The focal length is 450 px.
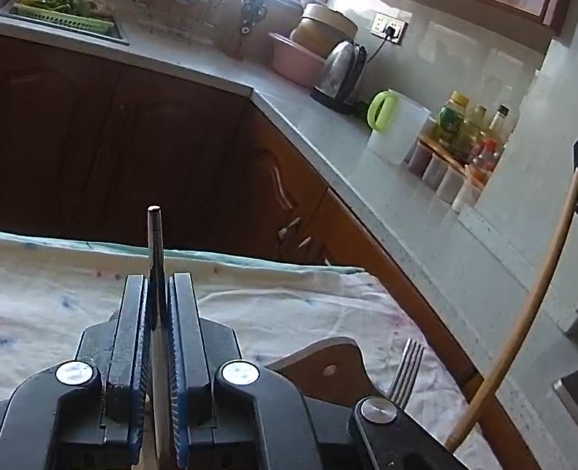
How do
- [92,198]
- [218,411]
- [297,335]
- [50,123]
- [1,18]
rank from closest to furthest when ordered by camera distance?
[218,411], [297,335], [1,18], [50,123], [92,198]

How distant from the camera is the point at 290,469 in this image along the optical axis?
62 millimetres

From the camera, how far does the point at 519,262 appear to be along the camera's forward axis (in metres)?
0.830

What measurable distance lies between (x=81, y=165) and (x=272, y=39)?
2.846ft

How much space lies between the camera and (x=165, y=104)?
108.8 centimetres

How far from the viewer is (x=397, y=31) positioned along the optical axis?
1.474 metres

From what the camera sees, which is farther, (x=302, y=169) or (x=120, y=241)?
(x=120, y=241)

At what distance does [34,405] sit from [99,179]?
1.187 metres

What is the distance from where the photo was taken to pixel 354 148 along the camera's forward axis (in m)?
1.074

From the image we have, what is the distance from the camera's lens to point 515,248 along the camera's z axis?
842 mm

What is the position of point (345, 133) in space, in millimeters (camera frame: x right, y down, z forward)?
(154, -258, 1165)

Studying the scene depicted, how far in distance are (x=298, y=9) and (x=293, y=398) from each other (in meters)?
1.758

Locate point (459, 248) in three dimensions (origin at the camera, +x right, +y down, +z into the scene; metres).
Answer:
(0.324, 0.032, 0.805)

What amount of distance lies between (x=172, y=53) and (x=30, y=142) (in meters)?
0.453

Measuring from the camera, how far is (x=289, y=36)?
5.293 ft

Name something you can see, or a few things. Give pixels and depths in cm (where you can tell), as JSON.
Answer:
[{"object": "fork", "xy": [408, 368], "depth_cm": 23.3}, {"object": "chopstick", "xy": [519, 329]}, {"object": "thin metal utensil handle", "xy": [153, 248]}]

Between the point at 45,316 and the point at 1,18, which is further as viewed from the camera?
the point at 1,18

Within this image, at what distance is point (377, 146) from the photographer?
1106mm
